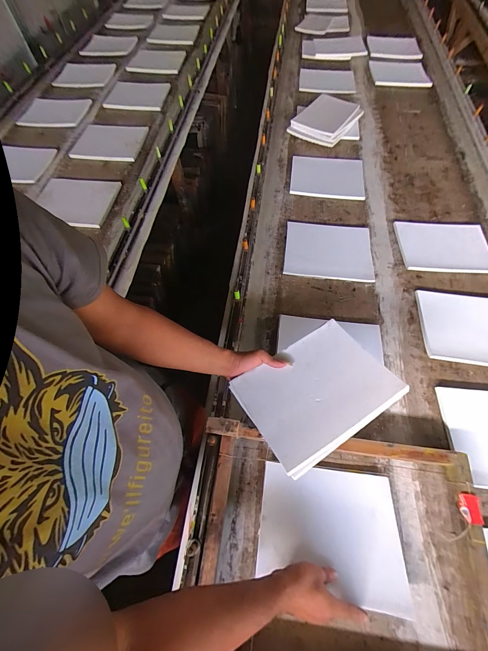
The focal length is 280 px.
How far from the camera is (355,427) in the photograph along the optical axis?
50.7 centimetres

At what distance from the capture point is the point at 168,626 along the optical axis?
1.118 feet

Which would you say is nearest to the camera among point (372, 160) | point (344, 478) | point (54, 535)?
point (54, 535)

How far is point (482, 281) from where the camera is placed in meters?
0.828

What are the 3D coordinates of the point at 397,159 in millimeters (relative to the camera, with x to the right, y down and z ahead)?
(585, -632, 1085)

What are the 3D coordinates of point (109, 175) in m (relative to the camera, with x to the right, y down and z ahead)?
(-0.483, -0.538, 1.028)

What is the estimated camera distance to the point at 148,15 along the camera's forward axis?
1.448m

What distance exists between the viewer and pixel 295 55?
1.413 metres

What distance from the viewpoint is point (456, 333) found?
745 millimetres

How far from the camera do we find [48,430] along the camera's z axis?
273 millimetres

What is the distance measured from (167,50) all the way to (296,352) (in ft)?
5.393

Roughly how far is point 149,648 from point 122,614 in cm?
5.1

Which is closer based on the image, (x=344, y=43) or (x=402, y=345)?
(x=402, y=345)

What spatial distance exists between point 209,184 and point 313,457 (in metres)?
1.511

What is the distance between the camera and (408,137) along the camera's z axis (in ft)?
3.746

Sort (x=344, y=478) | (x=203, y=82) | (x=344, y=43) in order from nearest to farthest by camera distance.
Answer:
(x=344, y=478) < (x=203, y=82) < (x=344, y=43)

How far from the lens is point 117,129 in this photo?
113.7 cm

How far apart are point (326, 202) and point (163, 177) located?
589 millimetres

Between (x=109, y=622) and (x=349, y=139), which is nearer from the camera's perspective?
(x=109, y=622)

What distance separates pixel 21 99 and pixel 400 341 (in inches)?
67.04

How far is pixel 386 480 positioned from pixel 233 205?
1396mm

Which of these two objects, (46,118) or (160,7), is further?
(160,7)

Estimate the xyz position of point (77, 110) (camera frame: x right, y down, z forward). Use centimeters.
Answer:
(-68.4, -88.2, 118.2)
